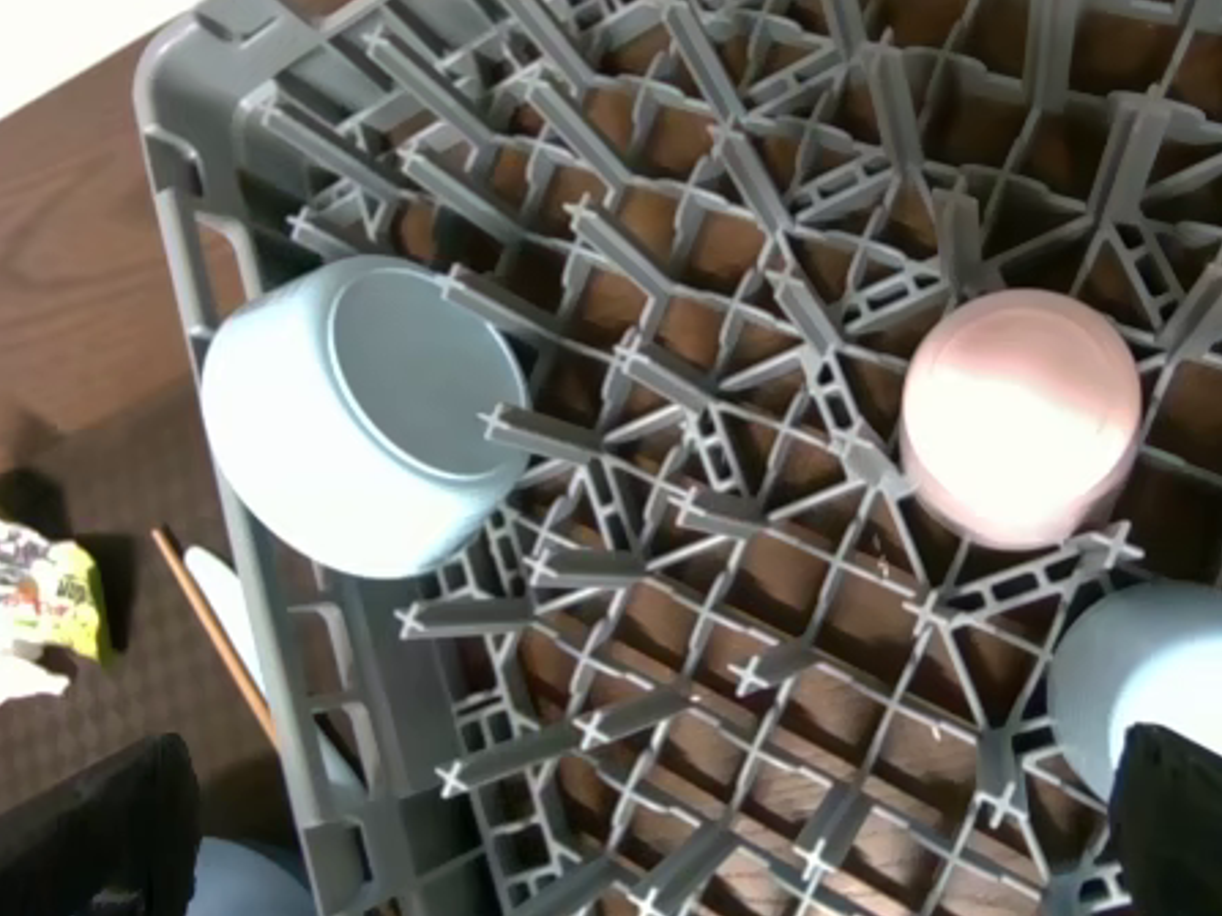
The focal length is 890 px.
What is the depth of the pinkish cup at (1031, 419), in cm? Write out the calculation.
Physical size ≈ 5.6 cm
Opposite edges: (903, 419), (1138, 419)
Size in pixels = 1138 − 903 = 235 px
Distance = focal length × physical size / size in pixels = 890 × 5.6 / 235 = 21.2 cm
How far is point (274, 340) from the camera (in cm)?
28.1
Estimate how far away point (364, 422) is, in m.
0.282
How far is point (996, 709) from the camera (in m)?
0.310
